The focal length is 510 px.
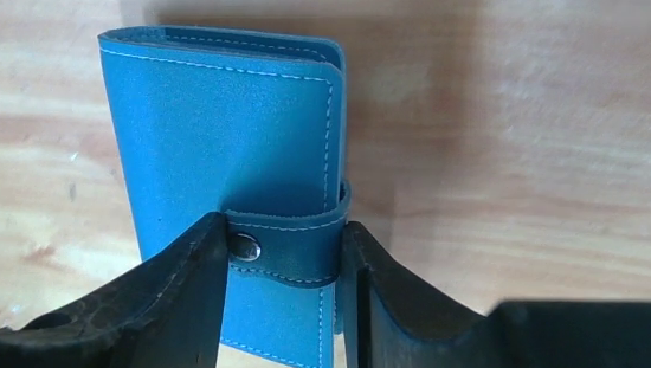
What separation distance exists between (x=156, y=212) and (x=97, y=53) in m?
0.059

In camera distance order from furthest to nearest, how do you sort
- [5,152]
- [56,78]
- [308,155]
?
[5,152], [56,78], [308,155]

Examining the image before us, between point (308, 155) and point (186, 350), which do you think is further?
point (308, 155)

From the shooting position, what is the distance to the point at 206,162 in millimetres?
141

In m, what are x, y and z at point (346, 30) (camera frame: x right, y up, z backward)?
(0.006, 0.045, -0.147)

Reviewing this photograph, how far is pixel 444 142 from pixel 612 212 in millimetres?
56

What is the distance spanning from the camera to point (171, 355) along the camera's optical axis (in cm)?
8.5

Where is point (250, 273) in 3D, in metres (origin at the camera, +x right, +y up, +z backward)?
(-0.022, -0.026, -0.148)

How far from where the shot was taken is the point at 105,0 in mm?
157

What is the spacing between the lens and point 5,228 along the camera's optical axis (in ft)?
0.721

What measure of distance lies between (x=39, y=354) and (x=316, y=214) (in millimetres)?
93

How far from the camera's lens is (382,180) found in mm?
169

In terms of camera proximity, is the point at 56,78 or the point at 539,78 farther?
the point at 56,78

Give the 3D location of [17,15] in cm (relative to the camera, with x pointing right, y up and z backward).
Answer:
(-10.6, 5.8, -16.6)

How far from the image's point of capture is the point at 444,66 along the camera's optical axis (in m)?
0.147

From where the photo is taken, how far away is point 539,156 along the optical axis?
0.508 feet

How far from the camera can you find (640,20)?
0.431 ft

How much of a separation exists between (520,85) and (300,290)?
0.282 feet

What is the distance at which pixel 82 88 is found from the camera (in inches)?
6.90

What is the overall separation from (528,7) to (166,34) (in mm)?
101

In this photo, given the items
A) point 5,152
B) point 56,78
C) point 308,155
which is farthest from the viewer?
point 5,152

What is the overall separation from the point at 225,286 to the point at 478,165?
8.6cm

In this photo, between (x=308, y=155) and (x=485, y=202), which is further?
(x=485, y=202)
